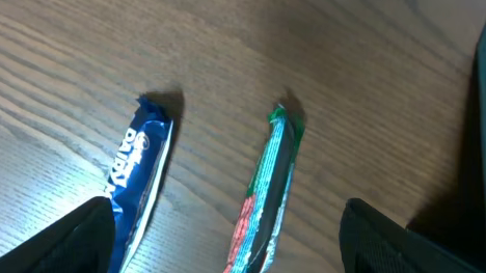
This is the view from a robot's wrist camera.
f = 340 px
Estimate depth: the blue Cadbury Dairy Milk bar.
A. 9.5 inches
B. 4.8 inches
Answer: A.
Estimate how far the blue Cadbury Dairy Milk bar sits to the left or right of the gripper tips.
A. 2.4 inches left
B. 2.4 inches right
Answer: A.
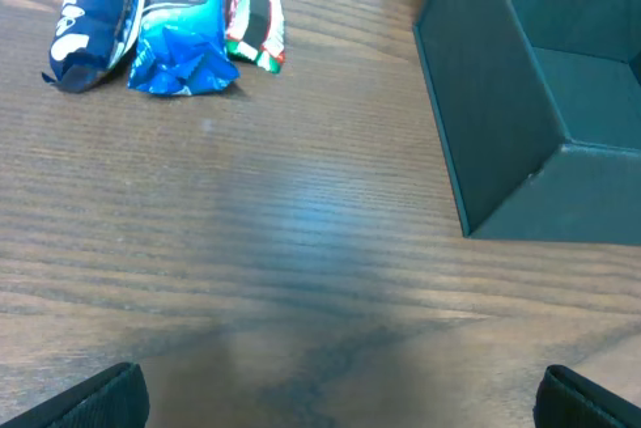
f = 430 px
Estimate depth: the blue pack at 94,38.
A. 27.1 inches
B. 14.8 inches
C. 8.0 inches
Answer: C.
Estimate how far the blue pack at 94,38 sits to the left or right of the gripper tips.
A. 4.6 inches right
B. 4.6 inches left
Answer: B.
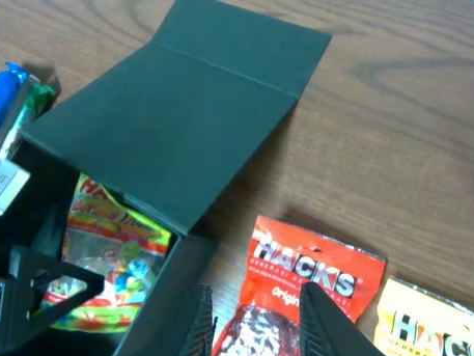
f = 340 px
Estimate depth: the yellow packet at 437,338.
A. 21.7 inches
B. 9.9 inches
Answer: B.
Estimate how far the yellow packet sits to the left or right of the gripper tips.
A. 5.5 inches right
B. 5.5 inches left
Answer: A.
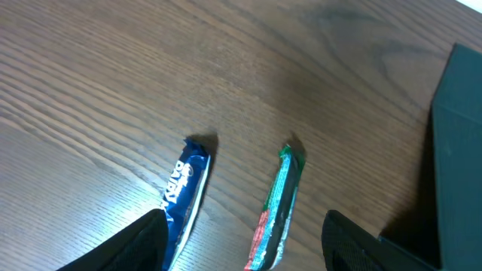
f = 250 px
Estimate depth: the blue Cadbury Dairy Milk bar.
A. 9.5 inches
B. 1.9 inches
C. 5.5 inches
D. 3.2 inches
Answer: A.
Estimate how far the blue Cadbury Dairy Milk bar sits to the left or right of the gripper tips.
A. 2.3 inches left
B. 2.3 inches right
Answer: A.
